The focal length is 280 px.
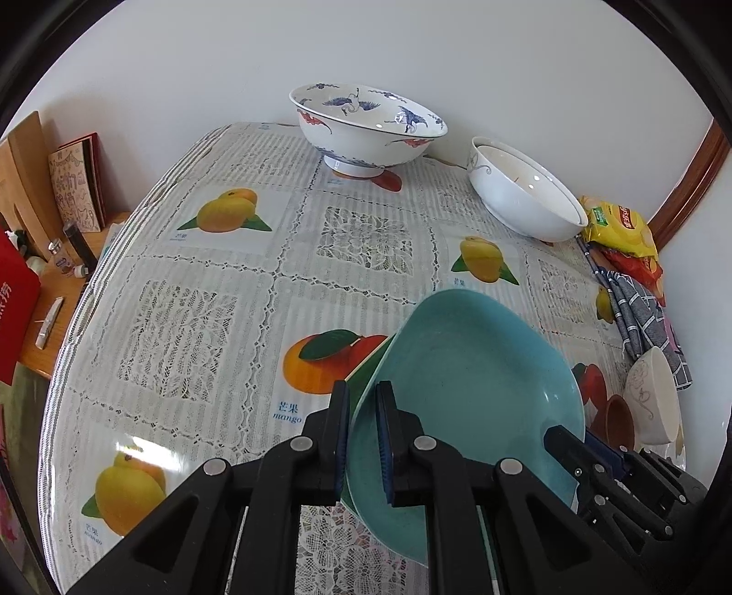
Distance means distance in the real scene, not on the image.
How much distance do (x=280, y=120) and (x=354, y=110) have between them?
118 mm

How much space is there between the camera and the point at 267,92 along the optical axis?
29.7 centimetres

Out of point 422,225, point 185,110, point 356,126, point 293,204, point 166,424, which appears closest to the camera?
point 166,424

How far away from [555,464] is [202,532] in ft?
0.60

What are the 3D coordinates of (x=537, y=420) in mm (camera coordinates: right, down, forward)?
(117, 67, 152)

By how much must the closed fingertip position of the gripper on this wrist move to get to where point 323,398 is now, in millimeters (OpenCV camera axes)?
(-23, 14, 34)

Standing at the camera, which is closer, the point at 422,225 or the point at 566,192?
the point at 422,225

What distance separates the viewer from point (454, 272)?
0.24 meters

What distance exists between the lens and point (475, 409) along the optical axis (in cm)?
14.9

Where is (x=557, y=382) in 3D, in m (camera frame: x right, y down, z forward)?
(0.132, 0.043, 0.153)

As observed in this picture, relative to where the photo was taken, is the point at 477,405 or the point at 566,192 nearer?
the point at 477,405

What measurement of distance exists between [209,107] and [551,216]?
50.4cm

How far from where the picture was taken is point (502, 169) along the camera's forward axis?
35.6cm

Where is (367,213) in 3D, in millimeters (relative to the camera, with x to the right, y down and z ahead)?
(6, -102, 260)

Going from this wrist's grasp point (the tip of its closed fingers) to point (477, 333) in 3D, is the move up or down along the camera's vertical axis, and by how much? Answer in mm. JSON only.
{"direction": "up", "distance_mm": 26}

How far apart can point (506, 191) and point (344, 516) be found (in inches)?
13.06

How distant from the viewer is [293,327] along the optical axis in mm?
182

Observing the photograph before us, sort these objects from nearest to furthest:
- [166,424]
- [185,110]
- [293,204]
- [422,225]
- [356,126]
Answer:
1. [166,424]
2. [356,126]
3. [293,204]
4. [422,225]
5. [185,110]

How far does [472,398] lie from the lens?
0.495 feet

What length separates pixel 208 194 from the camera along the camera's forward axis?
0.757 feet

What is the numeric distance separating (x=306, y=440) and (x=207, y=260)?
17.5 centimetres

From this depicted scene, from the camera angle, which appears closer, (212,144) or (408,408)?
(408,408)

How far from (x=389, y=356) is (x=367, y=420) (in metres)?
0.03

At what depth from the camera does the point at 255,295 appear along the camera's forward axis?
18.8 cm

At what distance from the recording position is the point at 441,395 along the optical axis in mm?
146

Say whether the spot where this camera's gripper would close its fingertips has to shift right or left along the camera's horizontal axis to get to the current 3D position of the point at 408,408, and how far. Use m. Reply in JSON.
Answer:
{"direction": "right", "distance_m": 0.024}

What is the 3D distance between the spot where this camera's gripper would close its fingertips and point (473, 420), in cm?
7.1
